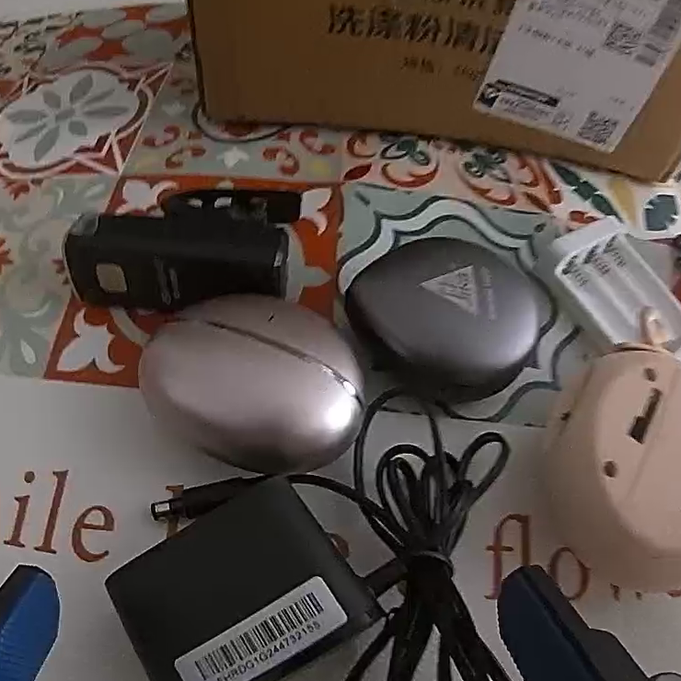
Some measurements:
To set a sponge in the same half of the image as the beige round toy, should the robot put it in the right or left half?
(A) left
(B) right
B
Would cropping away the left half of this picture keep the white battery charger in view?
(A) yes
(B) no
A
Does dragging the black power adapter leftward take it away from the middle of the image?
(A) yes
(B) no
A
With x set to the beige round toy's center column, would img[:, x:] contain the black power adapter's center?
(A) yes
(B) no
B
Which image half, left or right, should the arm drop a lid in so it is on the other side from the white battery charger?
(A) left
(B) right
A
